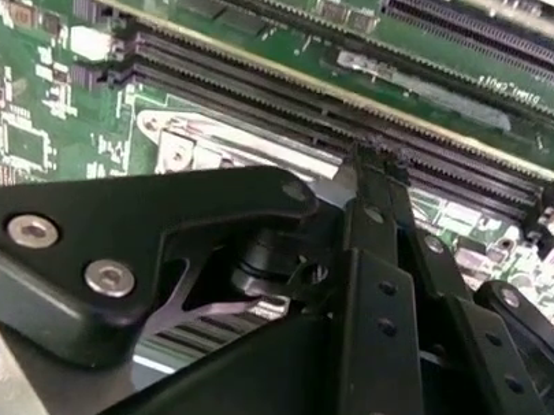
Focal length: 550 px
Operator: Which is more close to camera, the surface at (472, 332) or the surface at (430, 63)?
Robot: The surface at (472, 332) is the nearer one.
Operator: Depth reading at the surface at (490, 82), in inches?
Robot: 5.9 inches, roughly.
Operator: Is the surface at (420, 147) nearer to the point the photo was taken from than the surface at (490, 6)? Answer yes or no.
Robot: No.
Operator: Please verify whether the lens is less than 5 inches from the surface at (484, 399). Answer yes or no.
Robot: Yes.
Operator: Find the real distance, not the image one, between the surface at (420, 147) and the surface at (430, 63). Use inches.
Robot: Approximately 1.0 inches.
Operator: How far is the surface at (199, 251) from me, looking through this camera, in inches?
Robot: Around 3.8 inches.
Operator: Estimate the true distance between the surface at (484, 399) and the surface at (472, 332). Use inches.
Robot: ~0.6 inches
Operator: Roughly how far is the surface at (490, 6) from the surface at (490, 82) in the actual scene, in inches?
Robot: About 0.9 inches, straight-line.
